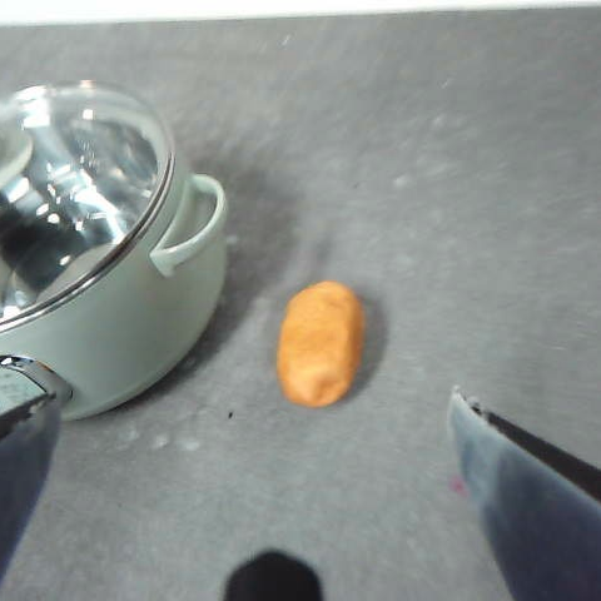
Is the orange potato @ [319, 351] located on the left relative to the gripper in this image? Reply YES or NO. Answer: NO.
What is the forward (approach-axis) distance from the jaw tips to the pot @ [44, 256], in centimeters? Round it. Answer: 36 cm.
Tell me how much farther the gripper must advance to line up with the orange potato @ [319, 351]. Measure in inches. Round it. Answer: 8 in.
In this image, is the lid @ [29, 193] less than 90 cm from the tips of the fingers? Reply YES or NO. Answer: YES.
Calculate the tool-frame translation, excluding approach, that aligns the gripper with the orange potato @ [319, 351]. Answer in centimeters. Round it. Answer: Right: 3 cm, then down: 9 cm.
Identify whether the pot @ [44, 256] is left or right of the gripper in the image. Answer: Left.
